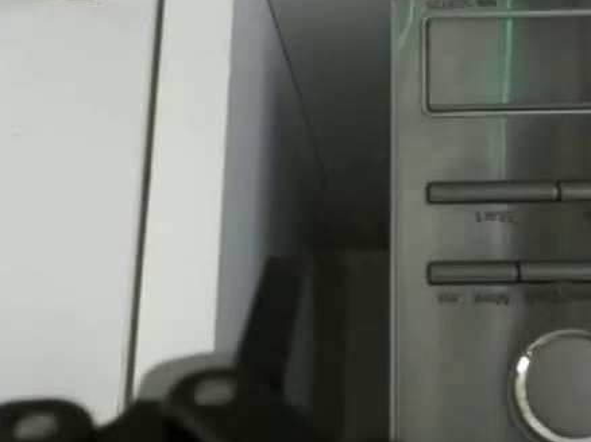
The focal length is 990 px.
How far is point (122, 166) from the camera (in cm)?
25.0
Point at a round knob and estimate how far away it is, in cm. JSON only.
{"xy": [572, 396], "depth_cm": 22.6}
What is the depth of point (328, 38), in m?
0.343
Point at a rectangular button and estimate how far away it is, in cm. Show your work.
Position in the image: (452, 271)
Edges: (427, 272), (518, 272)
Span in the image = 518 - 427 = 91 px
Real span ≈ 2.3 cm
Depth = focal length · real span / span in the image = 990 · 2.3 / 91 = 25.0 cm
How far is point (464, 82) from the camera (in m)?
0.266
